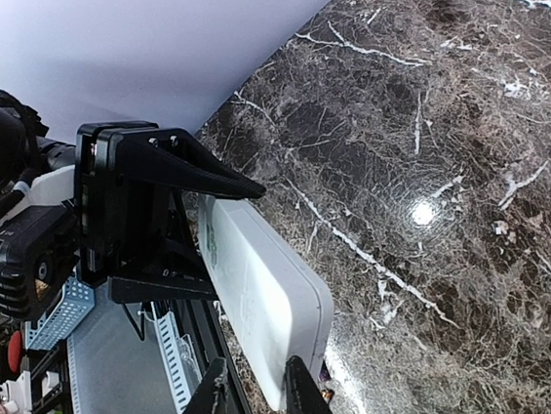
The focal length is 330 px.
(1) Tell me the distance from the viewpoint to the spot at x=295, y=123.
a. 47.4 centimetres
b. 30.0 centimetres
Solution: a. 47.4 centimetres
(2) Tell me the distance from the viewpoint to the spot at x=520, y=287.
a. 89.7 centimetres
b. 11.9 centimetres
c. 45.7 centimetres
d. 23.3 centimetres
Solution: d. 23.3 centimetres
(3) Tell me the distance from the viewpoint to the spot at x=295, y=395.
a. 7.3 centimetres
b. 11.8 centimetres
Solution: a. 7.3 centimetres
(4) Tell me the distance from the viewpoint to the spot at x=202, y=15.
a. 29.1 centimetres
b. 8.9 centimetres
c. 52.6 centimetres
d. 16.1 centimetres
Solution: c. 52.6 centimetres
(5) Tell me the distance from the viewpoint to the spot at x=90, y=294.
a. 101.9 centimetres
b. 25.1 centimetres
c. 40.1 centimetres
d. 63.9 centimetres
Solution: d. 63.9 centimetres
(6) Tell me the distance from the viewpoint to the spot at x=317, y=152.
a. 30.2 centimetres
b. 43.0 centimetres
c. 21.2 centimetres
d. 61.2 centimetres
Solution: b. 43.0 centimetres
